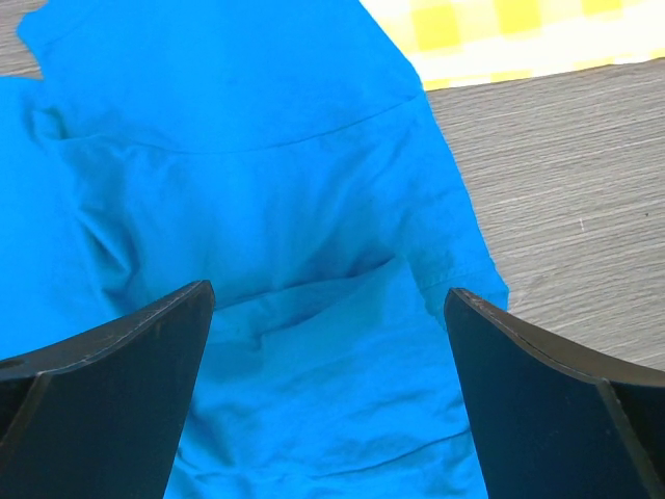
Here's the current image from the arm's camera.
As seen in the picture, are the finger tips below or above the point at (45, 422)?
The finger tips appear above the point at (45, 422) in the picture.
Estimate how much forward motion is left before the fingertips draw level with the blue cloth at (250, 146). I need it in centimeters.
Estimated 11.7 cm.
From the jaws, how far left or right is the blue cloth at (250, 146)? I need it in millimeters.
My estimate is 47 mm to the left.
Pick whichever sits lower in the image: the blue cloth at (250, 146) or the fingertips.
In the image, the fingertips appear lower than the blue cloth at (250, 146).
